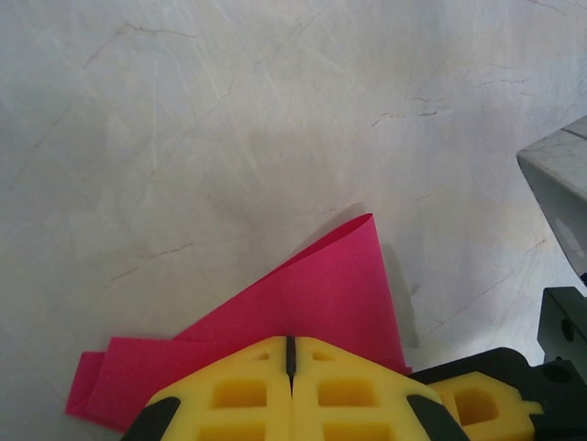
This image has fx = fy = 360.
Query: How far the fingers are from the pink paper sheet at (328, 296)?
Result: 19 mm.
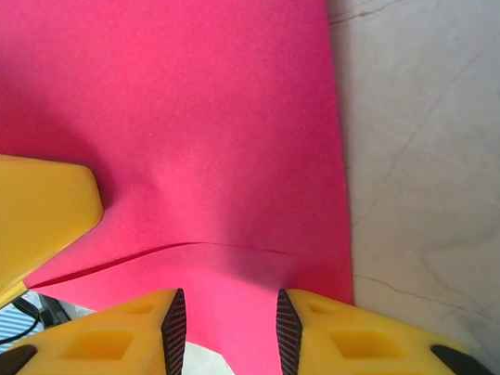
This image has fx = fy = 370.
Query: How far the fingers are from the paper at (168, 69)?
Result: 61 mm.
